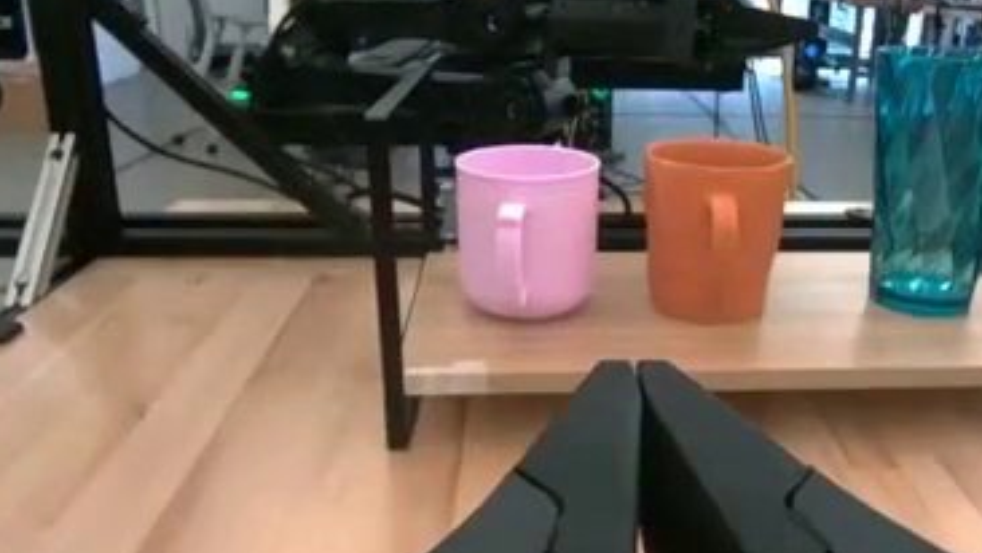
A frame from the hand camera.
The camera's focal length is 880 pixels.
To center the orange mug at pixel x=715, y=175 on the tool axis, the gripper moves 7 cm right and 8 cm down.
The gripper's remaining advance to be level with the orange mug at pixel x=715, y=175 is 37 cm.
